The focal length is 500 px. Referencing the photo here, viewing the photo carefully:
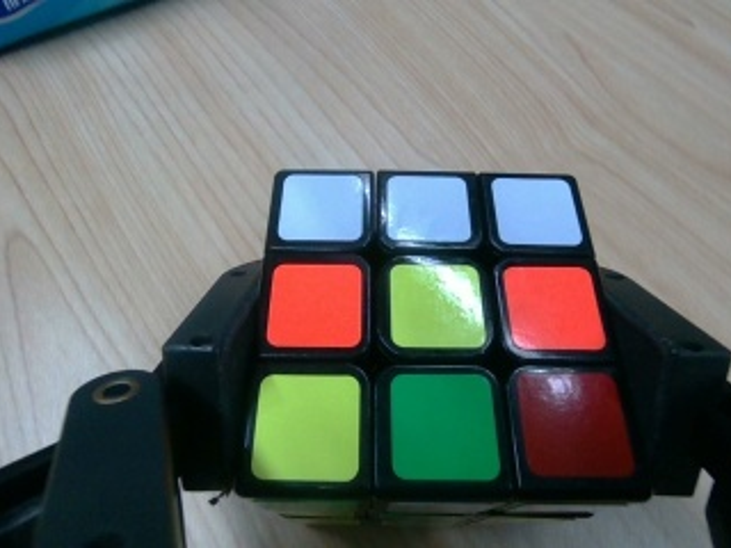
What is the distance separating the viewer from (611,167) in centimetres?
17.7

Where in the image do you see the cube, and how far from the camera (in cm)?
(435, 332), 7.8 cm

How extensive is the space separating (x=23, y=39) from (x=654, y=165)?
0.797ft

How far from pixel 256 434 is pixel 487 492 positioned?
0.109ft

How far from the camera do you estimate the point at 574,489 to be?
6.7cm

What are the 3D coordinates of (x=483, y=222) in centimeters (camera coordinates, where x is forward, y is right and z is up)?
(8.8, 2.1, 0.9)

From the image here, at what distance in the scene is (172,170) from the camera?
0.167 metres

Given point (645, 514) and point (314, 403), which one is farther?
point (645, 514)

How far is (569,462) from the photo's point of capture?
6.8 centimetres

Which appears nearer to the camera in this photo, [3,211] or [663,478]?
[663,478]

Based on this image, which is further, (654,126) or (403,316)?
(654,126)

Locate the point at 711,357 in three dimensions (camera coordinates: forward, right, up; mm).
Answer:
(64, 45, -11)

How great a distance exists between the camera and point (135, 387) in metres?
0.066

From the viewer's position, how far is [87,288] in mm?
144

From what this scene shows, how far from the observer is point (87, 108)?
0.180 metres

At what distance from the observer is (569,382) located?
0.243 ft

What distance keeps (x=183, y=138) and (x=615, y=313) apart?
152 mm
